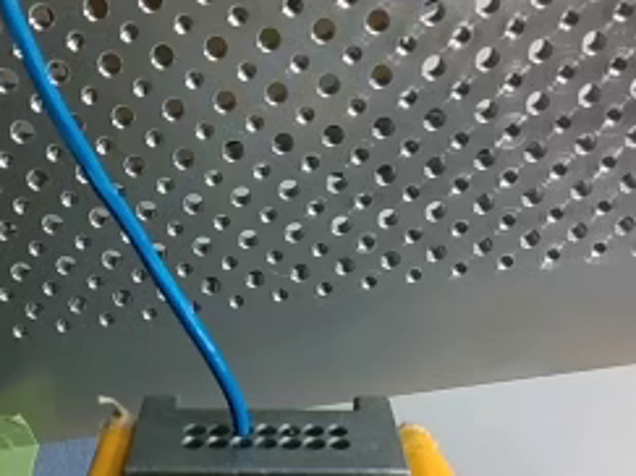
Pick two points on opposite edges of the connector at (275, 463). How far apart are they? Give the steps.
Physical size ≈ 4.0 cm
Edges: (126, 462), (409, 465)
Size in the image = sqrt((409 - 126)^2 + (465 - 462)^2) = 283 px
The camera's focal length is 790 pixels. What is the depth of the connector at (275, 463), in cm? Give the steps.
Depth = focal length * physical size / size in the image = 790 * 4.0 / 283 = 11.2 cm
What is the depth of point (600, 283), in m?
0.355
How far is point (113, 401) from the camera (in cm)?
37.8
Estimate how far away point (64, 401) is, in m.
0.382
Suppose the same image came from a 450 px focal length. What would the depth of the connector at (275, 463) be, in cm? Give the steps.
Depth = focal length * physical size / size in the image = 450 * 4.0 / 283 = 6.4 cm
